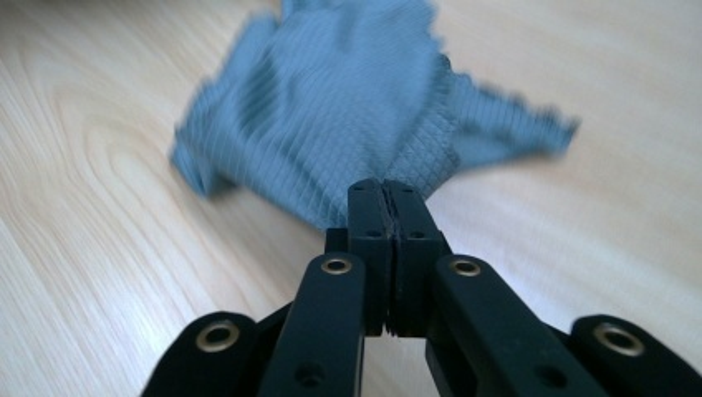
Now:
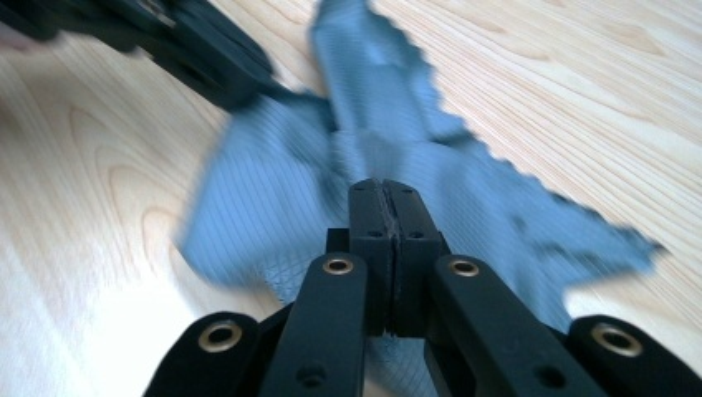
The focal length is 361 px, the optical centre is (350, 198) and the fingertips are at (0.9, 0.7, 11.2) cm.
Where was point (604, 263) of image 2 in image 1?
[520, 143]
